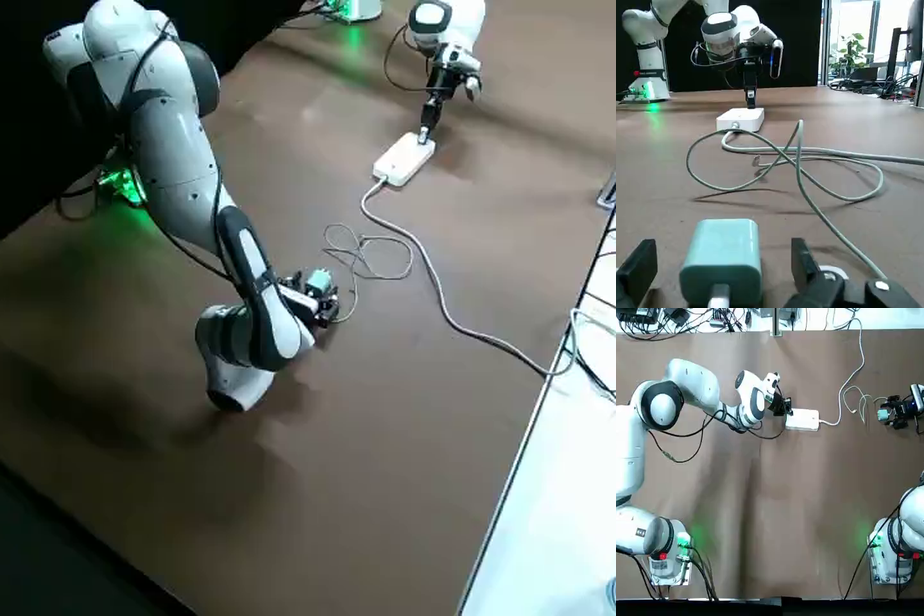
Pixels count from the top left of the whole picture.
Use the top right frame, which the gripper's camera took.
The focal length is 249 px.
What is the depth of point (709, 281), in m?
0.127
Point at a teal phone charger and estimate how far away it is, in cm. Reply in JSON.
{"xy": [722, 258], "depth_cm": 13.0}
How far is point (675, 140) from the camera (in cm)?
47.9
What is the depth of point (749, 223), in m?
0.159
